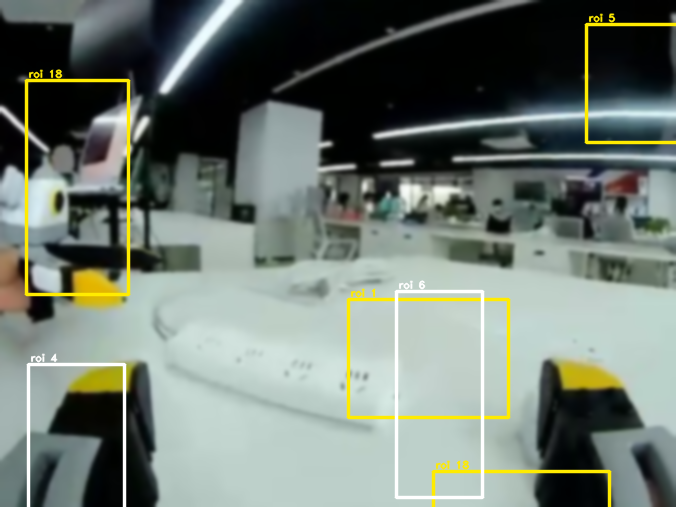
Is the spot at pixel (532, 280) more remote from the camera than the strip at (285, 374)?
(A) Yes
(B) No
(A) Yes
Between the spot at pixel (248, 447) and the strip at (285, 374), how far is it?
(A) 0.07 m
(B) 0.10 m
(A) 0.07 m
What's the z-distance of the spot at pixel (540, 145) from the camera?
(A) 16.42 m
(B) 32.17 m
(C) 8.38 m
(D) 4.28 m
(D) 4.28 m
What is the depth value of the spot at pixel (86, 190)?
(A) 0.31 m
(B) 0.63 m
(B) 0.63 m
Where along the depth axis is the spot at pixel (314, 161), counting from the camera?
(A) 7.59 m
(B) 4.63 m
(B) 4.63 m
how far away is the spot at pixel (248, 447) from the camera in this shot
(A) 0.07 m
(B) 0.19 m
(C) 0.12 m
(B) 0.19 m
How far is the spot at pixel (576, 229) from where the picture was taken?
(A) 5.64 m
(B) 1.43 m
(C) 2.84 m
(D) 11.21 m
(C) 2.84 m
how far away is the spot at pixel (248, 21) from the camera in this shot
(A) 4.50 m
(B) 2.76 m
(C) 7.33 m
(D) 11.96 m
(B) 2.76 m
